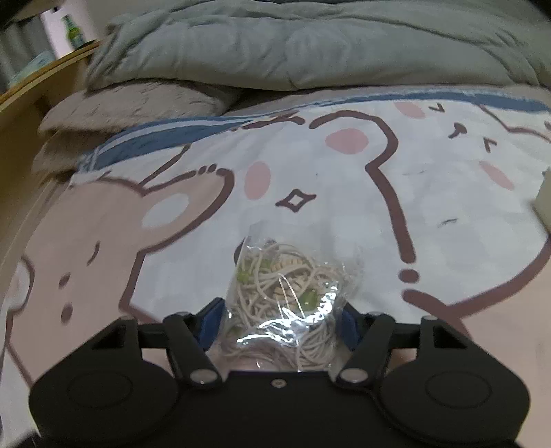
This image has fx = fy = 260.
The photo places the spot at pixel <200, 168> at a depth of 29.4 cm.
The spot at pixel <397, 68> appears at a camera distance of 36.3 cm.
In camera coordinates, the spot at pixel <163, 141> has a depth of 34.9 cm.
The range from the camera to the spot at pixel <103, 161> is 35.8 cm.
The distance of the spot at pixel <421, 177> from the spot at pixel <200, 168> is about 24.6 cm.
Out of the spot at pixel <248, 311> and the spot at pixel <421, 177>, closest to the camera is the spot at pixel <248, 311>.
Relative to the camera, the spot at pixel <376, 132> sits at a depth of 24.7 cm.
